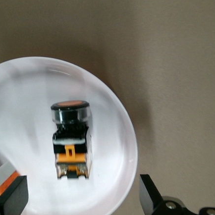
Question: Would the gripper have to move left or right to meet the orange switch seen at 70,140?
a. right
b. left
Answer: b

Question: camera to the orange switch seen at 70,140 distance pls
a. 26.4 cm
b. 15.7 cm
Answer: b

